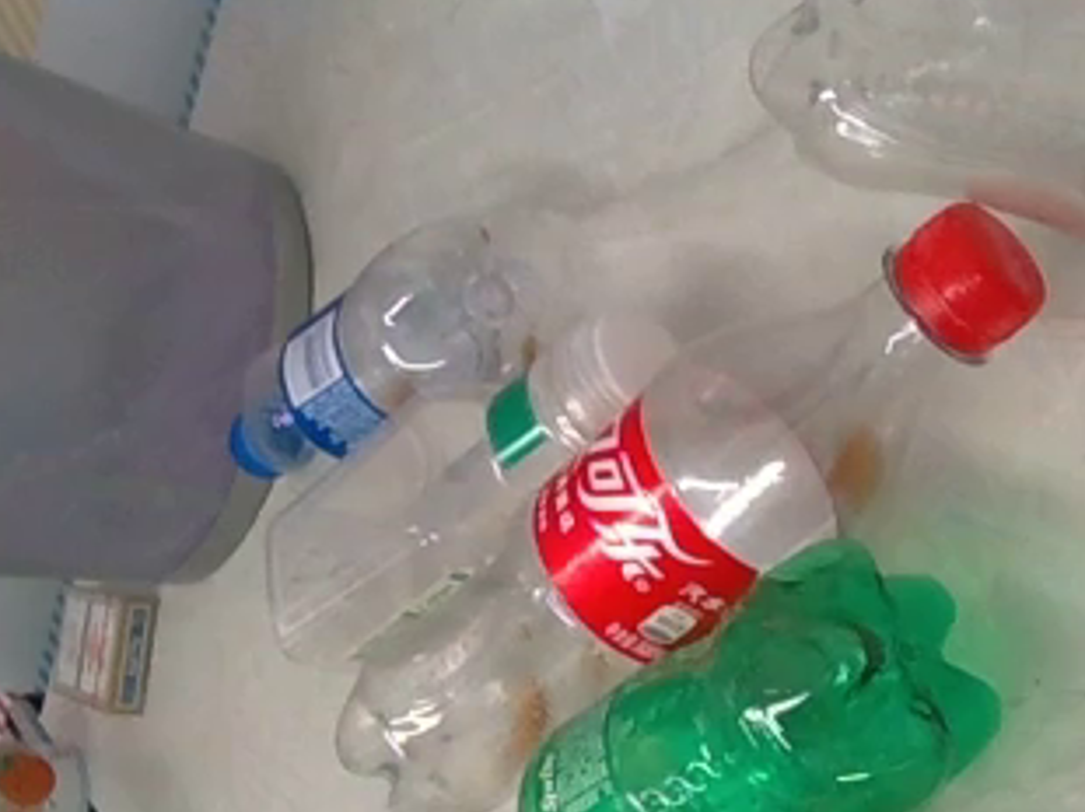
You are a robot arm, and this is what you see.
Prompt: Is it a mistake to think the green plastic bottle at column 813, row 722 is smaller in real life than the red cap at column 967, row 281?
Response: Yes.

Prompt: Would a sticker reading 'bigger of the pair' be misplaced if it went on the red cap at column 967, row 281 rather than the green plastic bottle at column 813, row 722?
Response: Yes.

